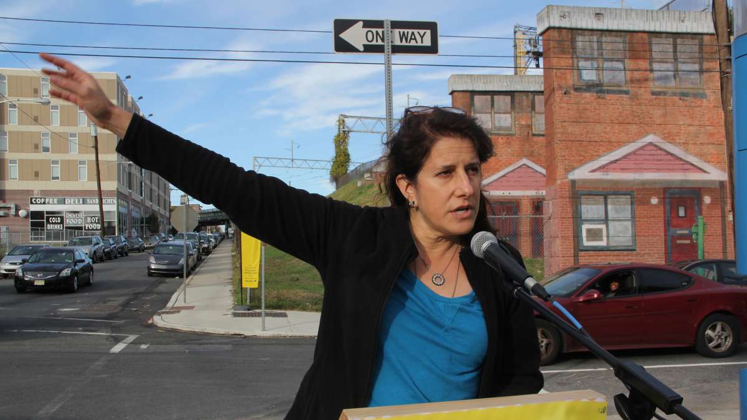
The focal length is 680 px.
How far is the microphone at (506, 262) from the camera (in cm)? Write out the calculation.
Edges: (479, 231), (545, 300)
Actual span across the view ~ 28.9 cm
Span in the image = sqrt((545 - 479)**2 + (300 - 231)**2) = 95 px
Depth = focal length * actual span / span in the image = 680 * 28.9 / 95 = 206.9 cm
